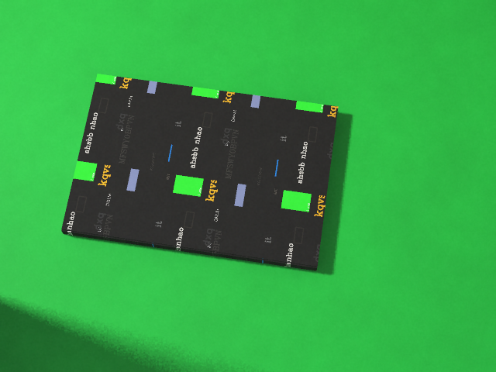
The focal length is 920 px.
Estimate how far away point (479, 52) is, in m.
0.77
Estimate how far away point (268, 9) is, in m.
0.78
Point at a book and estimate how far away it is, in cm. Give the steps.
Location: (203, 172)
Edges: (79, 153), (327, 188)
Span in pixels = sqrt((327 - 79)^2 + (188 - 153)^2) = 250 px
Physical span ≈ 19.6 cm
Distance from the camera = focal length * physical span / span in pixels = 920 * 19.6 / 250 = 72.1 cm
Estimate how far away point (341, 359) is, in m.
0.68
